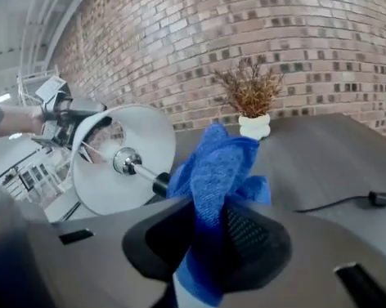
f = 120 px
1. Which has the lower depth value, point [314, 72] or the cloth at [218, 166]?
the cloth at [218, 166]
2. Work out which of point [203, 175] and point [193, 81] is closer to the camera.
point [203, 175]
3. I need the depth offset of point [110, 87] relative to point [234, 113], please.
approx. 8.9 inches
